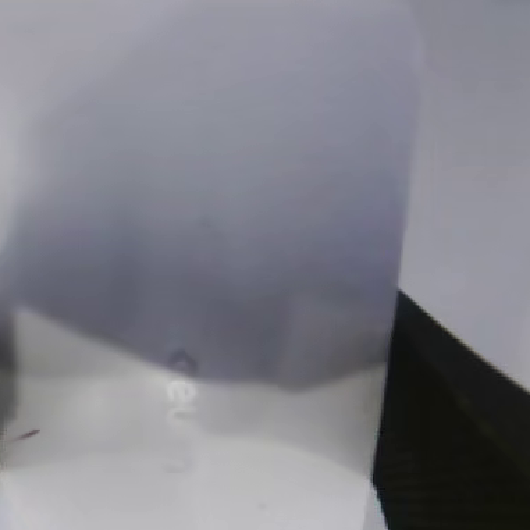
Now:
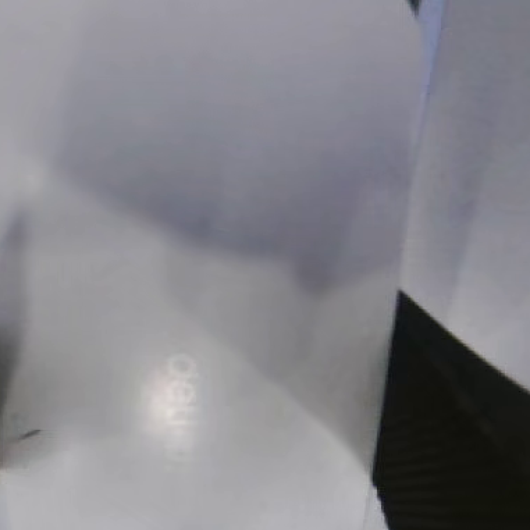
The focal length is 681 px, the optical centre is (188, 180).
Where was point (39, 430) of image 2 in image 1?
moved
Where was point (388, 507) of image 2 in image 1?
on the gripper
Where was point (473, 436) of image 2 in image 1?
on the gripper
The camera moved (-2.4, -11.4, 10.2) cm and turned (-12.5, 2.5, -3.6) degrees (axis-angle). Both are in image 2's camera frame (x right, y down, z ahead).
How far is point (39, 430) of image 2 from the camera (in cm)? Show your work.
Match in image 1: it moved, so can't triangulate
Depth ~ 10.4 cm
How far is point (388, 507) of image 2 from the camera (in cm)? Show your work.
Match in image 1: it moves with the camera, so can't triangulate
Depth ~ 10.3 cm
